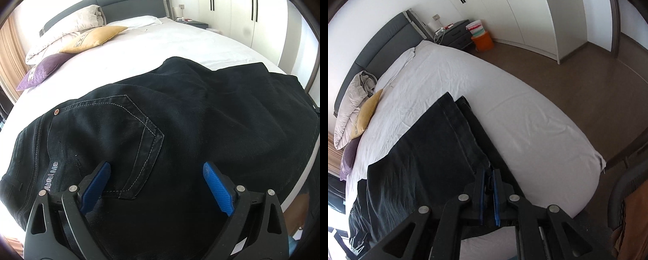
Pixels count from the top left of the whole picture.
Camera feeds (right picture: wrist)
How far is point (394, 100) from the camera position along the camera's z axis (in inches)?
19.97

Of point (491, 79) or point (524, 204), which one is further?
point (491, 79)

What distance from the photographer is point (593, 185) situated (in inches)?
3.78

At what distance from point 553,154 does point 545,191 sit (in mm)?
42

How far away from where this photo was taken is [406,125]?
30.4cm

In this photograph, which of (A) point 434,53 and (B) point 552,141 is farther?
(A) point 434,53

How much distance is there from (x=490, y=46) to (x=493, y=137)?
171.0 centimetres

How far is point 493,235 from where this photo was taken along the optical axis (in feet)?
0.36

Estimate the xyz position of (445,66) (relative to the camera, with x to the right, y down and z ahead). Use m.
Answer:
(-0.137, -0.209, 0.378)

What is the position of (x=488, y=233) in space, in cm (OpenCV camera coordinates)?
(0.0, 11.4, 11.2)

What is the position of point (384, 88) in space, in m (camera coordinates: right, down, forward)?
(-1.099, -0.463, 1.023)

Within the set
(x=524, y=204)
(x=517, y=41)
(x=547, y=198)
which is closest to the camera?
(x=524, y=204)

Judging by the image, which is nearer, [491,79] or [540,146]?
[540,146]

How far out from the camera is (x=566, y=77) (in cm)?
84.1

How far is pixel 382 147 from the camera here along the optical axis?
34.0cm

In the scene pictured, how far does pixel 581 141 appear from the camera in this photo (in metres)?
0.12

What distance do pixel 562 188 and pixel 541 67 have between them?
1134 mm

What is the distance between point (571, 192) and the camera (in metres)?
0.10

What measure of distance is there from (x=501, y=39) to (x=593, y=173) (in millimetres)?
1753

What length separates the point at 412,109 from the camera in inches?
13.02

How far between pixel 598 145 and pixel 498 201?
0.78 m

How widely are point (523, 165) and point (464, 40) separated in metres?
1.85

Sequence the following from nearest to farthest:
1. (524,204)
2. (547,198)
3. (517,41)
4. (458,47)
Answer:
(524,204)
(547,198)
(517,41)
(458,47)
